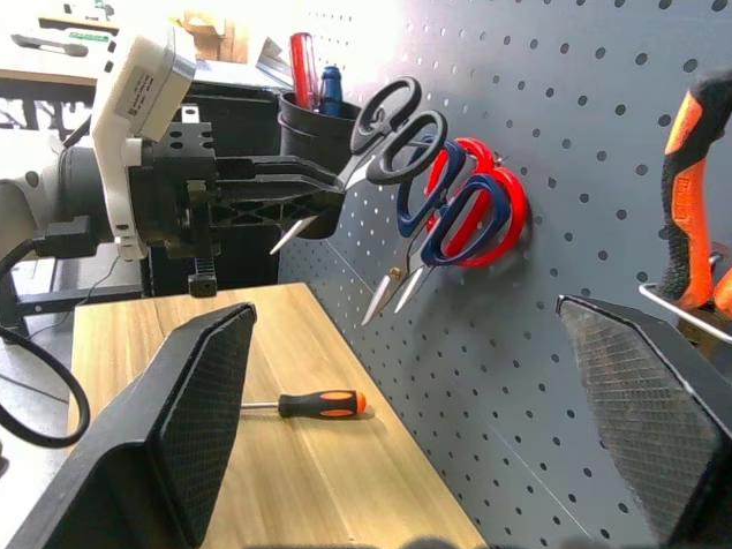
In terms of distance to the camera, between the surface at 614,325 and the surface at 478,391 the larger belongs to the surface at 478,391.
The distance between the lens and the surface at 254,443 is 16 inches.
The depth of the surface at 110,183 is 9 inches.
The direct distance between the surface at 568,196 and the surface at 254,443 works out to 13 inches.
